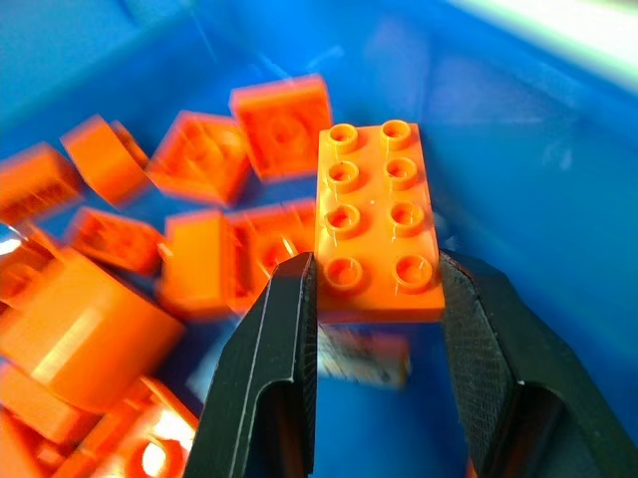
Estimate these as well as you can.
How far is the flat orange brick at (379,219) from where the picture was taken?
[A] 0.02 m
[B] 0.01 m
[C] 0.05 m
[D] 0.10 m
[D] 0.10 m
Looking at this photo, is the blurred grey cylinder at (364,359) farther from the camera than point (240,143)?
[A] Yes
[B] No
[B] No
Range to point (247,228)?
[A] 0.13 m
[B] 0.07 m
[A] 0.13 m
